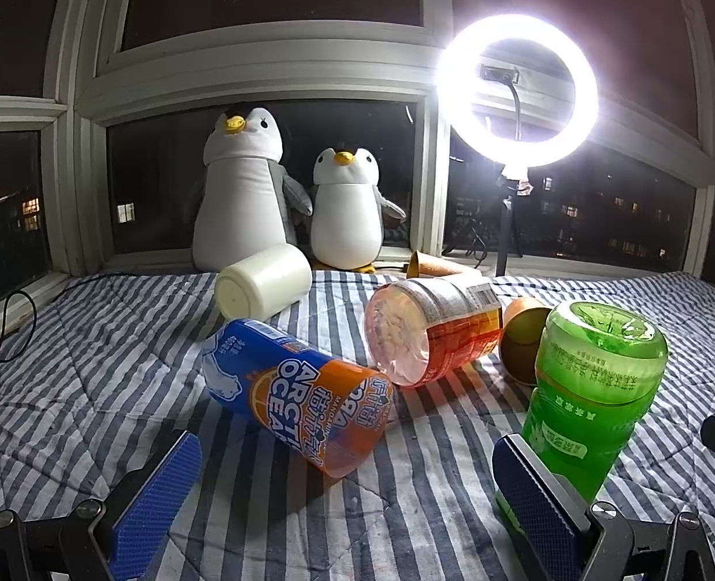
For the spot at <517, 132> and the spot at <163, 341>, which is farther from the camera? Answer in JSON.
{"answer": "spot at <517, 132>"}
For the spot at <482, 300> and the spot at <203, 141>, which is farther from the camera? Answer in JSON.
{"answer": "spot at <203, 141>"}
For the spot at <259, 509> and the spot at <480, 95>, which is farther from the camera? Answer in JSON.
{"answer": "spot at <480, 95>"}
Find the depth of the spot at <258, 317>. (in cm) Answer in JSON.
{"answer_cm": 37.7}
